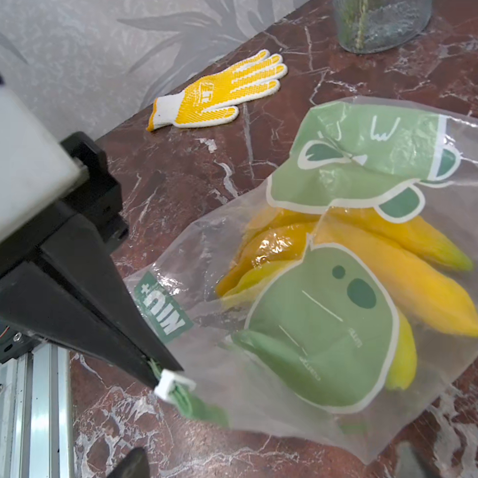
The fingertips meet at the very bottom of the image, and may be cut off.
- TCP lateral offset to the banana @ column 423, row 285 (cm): right 9
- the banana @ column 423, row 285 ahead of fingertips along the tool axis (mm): 111
